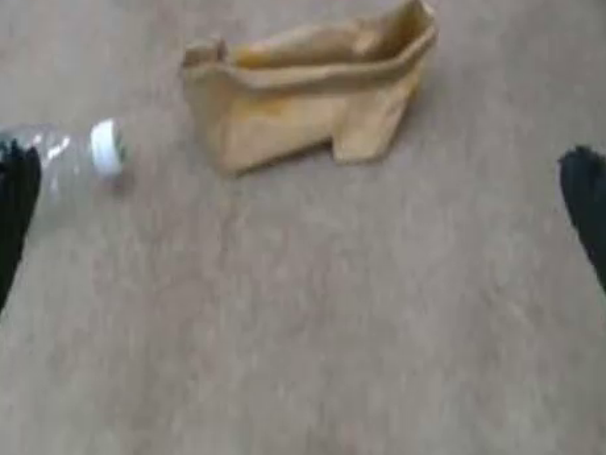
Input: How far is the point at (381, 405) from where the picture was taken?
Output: About 38.3 cm from the camera.
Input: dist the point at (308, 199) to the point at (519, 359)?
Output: roughly 16.4 cm
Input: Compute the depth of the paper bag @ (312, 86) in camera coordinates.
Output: 47.1 cm from the camera.
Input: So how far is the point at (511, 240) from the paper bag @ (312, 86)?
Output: approx 15.9 cm
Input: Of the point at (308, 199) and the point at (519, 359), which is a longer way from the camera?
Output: The point at (308, 199) is deeper.
